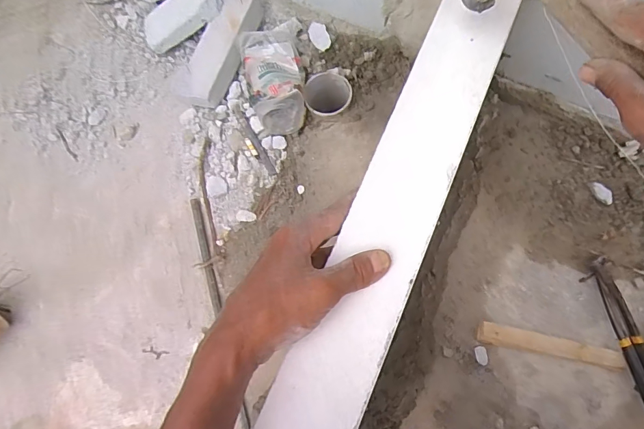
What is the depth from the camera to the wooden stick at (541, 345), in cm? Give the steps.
Opposite edges: (476, 330), (624, 360)
Actual span across the view: about 19.7 cm
Apparent span = sqrt((624 - 476)^2 + (360 - 330)^2) = 151 px
Focal length: about 400 px
Distance = focal length * actual span / apparent span = 400 * 19.7 / 151 = 52.2 cm
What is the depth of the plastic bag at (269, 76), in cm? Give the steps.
Opposite edges: (262, 31), (287, 135)
Actual span across the view: about 16.5 cm
Apparent span = sqrt((287 - 262)^2 + (135 - 31)^2) = 107 px
Distance = focal length * actual span / apparent span = 400 * 16.5 / 107 = 61.7 cm
